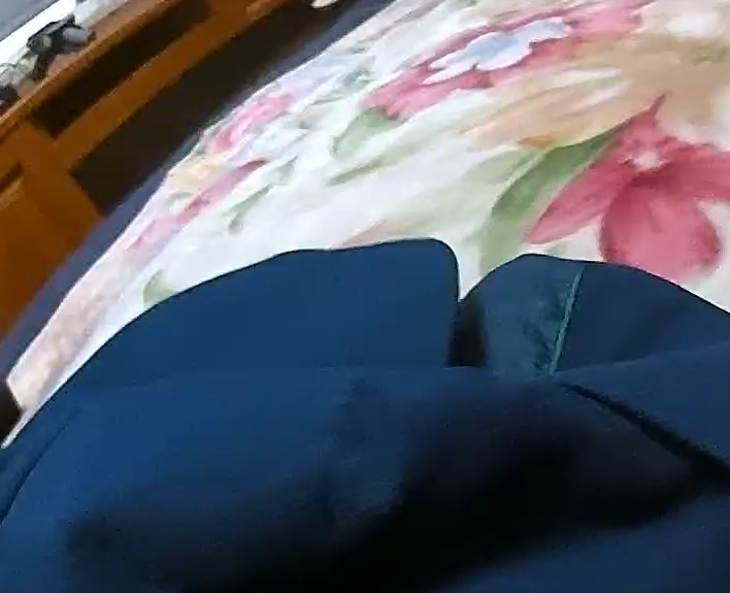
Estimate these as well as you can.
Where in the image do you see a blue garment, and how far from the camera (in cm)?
(x=338, y=480), 10.0 centimetres
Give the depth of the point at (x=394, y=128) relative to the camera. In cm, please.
38.1 centimetres
